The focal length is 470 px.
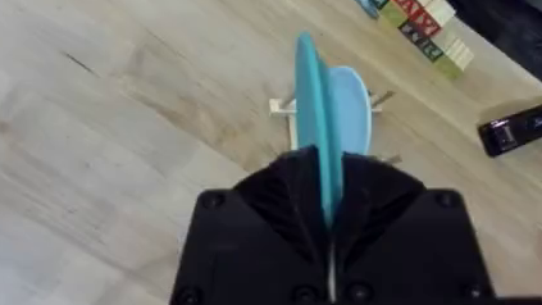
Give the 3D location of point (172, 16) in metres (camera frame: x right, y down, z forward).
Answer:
(-0.100, -0.141, 0.490)

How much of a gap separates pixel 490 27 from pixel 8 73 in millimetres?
1598

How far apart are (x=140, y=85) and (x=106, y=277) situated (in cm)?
17.8

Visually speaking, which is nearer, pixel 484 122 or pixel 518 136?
pixel 518 136

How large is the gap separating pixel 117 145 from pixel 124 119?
25 millimetres

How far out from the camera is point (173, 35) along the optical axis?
486mm

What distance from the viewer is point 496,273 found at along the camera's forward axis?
518 millimetres

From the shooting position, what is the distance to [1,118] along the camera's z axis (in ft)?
1.441

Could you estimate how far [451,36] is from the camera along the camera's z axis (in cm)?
52.9

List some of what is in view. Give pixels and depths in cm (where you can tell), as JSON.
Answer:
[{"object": "teal plate", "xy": [313, 123]}, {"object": "light blue plate", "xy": [350, 118], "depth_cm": 41.3}]

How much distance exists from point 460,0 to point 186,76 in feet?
4.620

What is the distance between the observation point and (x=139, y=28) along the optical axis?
0.479 m

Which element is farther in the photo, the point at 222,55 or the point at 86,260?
the point at 222,55

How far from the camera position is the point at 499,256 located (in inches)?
20.57

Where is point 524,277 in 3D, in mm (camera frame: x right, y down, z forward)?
(296, 147, 525)

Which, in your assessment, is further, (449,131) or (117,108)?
(449,131)

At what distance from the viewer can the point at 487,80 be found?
1.853 ft

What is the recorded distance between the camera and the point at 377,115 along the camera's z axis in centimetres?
52.1
